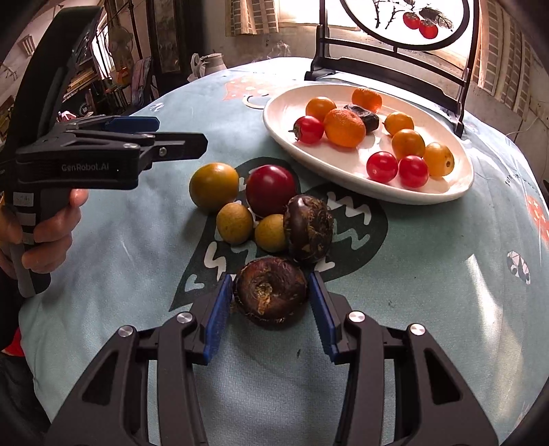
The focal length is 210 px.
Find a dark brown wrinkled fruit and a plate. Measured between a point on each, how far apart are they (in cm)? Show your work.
Dark brown wrinkled fruit: pixel (269, 287), depth ~ 11.0 cm
Plate: pixel (279, 118), depth ~ 22.0 cm
Gap in the image plane ~ 15.5 cm
Depth gap = 22.0 - 11.0 = 11.0 cm
Distance = sqrt(gap in the image plane**2 + depth gap**2) = sqrt(15.5**2 + 11.0**2) = 19.0 cm
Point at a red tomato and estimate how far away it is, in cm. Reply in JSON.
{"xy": [382, 166], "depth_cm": 15.2}
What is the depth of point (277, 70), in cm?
44.1
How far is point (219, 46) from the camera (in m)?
1.078
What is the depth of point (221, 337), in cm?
11.0
